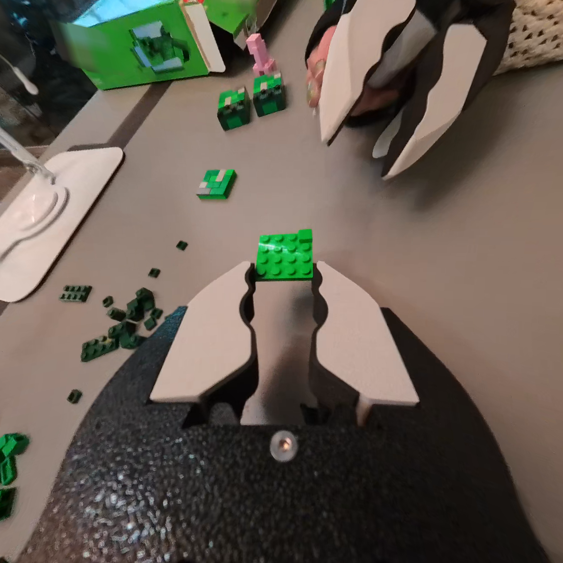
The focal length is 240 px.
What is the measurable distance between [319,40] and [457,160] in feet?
0.424

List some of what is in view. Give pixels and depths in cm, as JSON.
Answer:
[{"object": "table", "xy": [426, 259], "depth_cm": 15.4}, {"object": "green plate", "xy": [284, 259], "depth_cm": 13.4}]

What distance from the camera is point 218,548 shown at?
38 millimetres

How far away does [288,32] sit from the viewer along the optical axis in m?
0.339

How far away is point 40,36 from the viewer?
203.6cm

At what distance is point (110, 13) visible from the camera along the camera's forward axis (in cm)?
33.7

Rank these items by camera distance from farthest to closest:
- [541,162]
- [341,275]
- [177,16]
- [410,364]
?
[177,16], [541,162], [341,275], [410,364]

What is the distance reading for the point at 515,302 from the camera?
13.1cm

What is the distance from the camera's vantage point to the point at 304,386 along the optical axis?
0.142 metres

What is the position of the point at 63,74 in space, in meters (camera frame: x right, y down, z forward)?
(-2.012, -1.910, 2.177)

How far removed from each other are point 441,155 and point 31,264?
417 mm

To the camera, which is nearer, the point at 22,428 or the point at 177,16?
the point at 22,428

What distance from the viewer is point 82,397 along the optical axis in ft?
0.588

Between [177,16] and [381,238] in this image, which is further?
[177,16]

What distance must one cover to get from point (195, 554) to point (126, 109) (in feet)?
1.710

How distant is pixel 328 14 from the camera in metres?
0.160

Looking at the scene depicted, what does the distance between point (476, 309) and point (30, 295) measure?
1.279 feet

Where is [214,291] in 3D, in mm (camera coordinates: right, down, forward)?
(-29, 4, 101)
